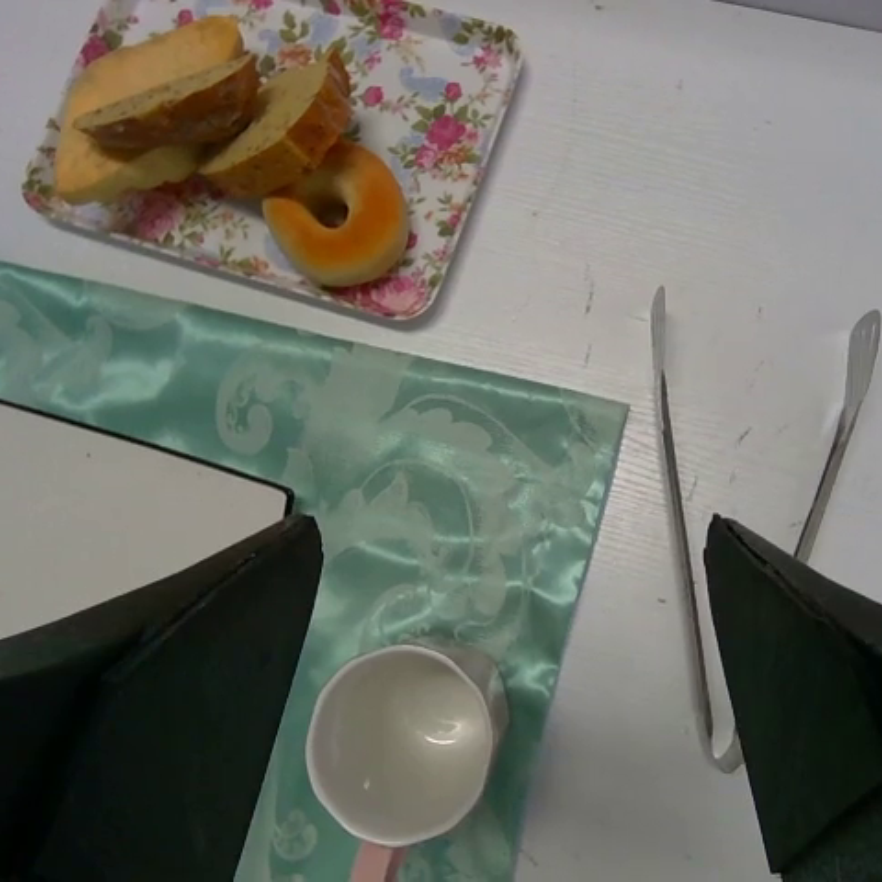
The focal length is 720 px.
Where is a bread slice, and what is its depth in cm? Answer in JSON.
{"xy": [304, 114], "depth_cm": 39.2}
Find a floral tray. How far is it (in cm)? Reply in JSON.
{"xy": [434, 74], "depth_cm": 48.4}
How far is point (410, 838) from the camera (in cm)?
30.0
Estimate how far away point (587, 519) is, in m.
0.43
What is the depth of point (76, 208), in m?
0.48
